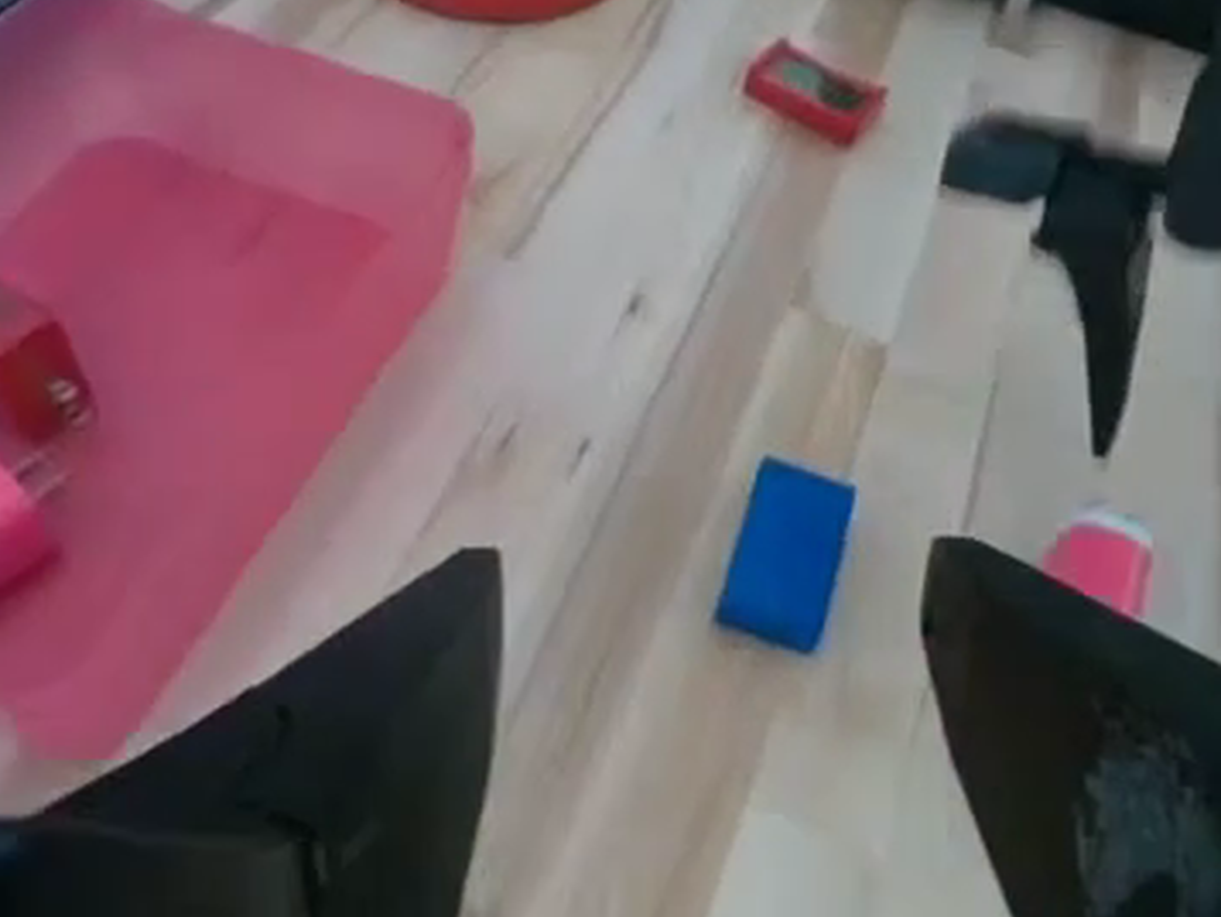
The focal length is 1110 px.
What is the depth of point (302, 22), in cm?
54.7
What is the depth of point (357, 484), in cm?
39.2
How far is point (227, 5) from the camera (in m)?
0.55
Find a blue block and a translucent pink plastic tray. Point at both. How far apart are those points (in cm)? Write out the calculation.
Blue block: pixel (781, 573), depth ≈ 37.2 cm
Translucent pink plastic tray: pixel (189, 179), depth ≈ 47.2 cm
Difference across the image ≈ 28.3 cm
Depth difference = 47.2 − 37.2 = 10.0 cm
Total distance = √(difference across the image² + depth difference²) = √(28.3² + 10.0²) = 30.0 cm
